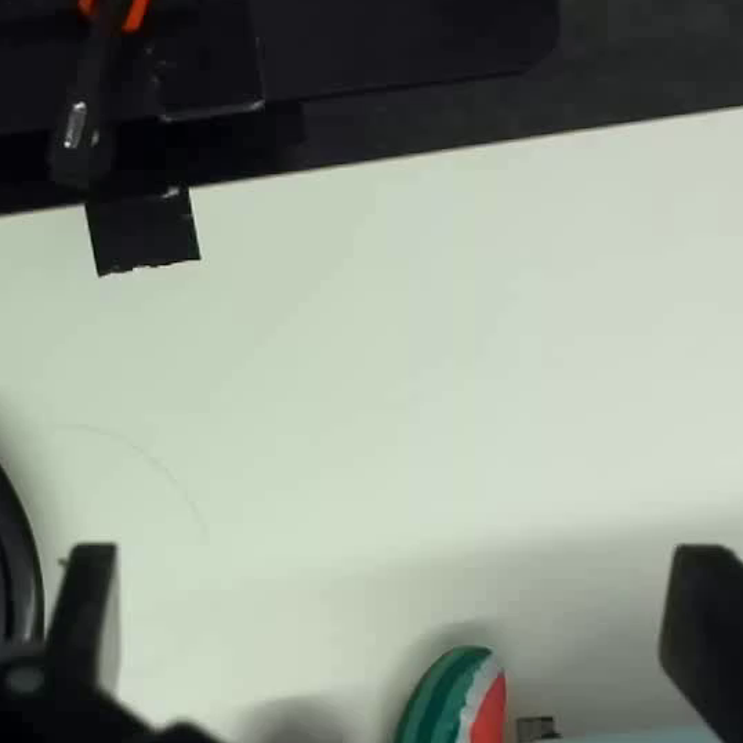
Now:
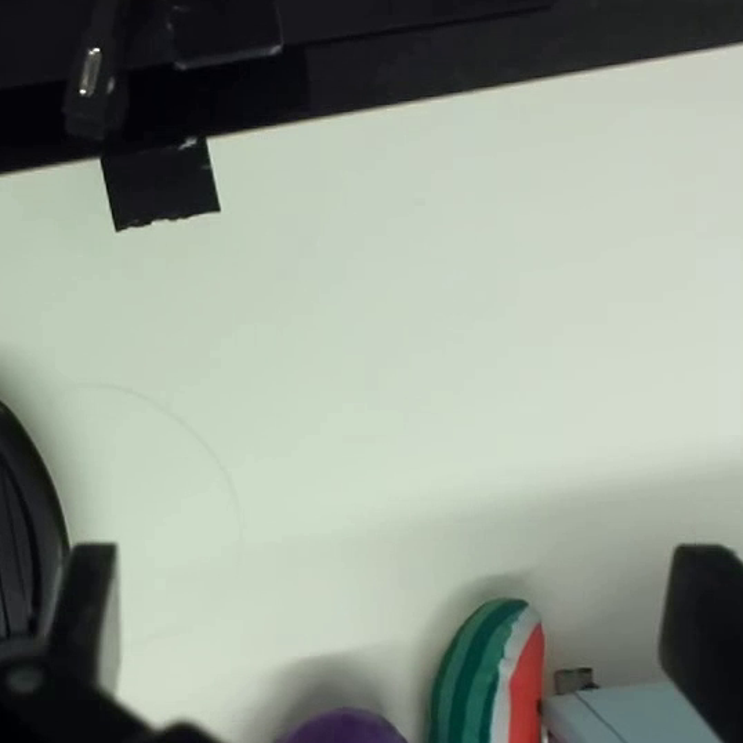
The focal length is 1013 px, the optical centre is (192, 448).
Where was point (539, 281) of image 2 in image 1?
[510, 336]
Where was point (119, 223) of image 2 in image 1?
[101, 268]
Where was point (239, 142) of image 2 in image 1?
[221, 193]
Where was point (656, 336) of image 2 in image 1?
[623, 393]
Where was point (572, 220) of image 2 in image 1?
[543, 278]
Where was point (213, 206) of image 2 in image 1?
[193, 254]
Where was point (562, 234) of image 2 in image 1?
[533, 291]
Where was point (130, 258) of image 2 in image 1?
[111, 303]
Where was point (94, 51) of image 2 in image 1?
[79, 105]
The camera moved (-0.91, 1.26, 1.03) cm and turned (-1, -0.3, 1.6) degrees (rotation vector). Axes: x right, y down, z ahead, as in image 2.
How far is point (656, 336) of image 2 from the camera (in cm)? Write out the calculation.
Match in image 1: (623, 393)
Lens distortion: small
With the camera's turn undone = (623, 393) rotated by (1, 0.3, -1.6) degrees = (628, 363)
Shift in x = 628 - 656 = -28 px
Pixels from centre = 628 - 192 = 436 px
Depth = (focal length × move right - pixels from centre × move ahead) / shift = (1013 × (-0.91) - 436 × 1.03) / (-28) = (-921.83 - 449.08) / (-28) = -1370.91 / (-28) = 49.0 cm
